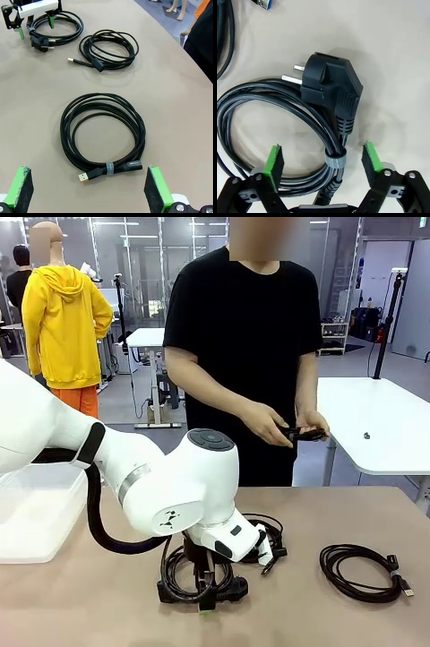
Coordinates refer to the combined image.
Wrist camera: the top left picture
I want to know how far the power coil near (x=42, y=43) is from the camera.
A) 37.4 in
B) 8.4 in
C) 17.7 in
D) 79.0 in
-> C
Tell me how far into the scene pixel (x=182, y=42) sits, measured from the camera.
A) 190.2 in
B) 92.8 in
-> B
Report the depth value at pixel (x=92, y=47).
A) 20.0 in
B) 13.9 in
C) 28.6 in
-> A
